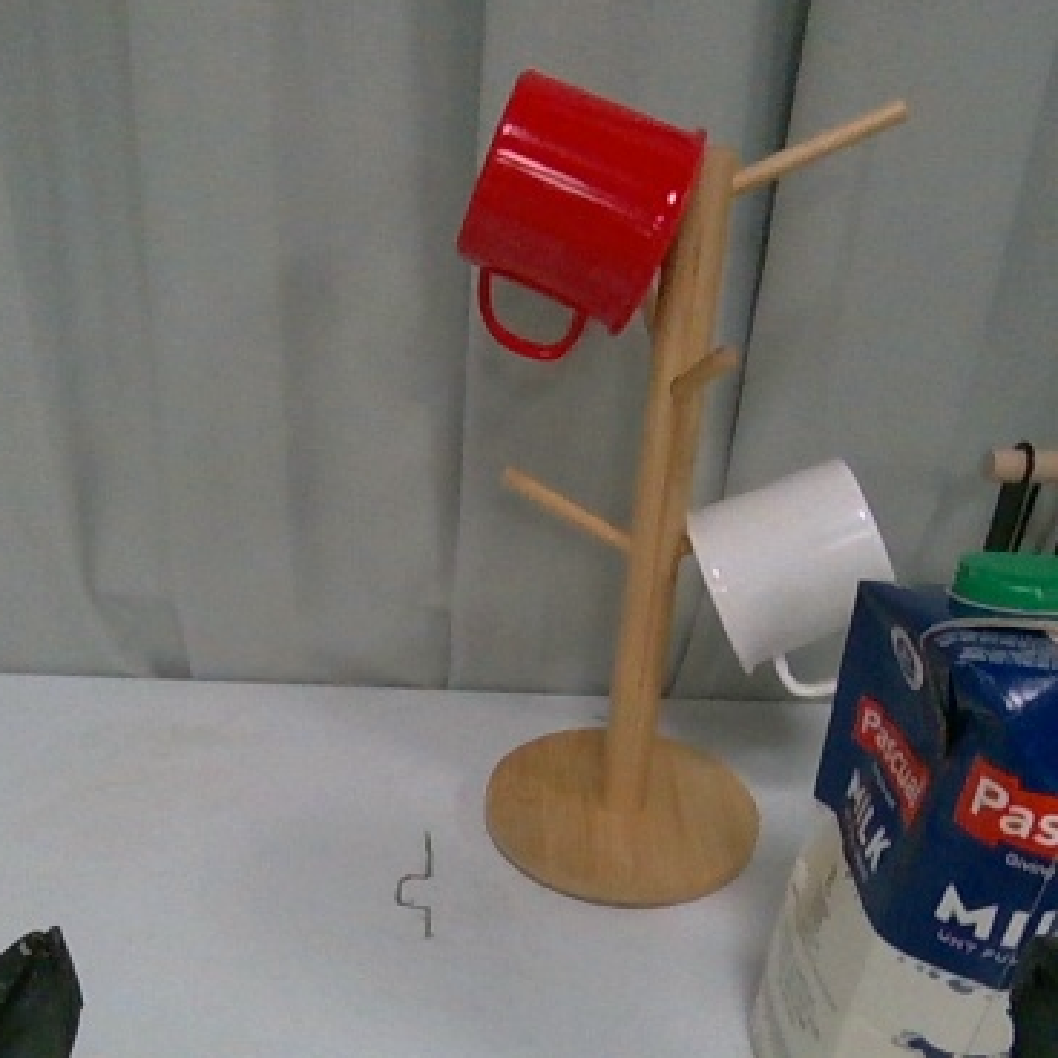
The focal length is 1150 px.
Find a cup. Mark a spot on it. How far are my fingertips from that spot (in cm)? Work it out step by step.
Where the fingertips would meet: pixel (517, 941), depth ≈ 10.2 cm
Cup: pixel (579, 196), depth ≈ 37.0 cm
Ahead = object depth - fingertip depth = 37.0 - 10.2 = 26.8 cm
Right of the fingertips ≈ 4.4 cm
Down from the fingertips ≈ -18.4 cm
Distance = sqrt(ahead^2 + right^2 + down^2) = sqrt(26.8^2 + 4.4^2 + (-18.4)^2) = 32.8 cm
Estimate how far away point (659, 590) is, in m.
0.464
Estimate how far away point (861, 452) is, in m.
0.529
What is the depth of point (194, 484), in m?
0.555
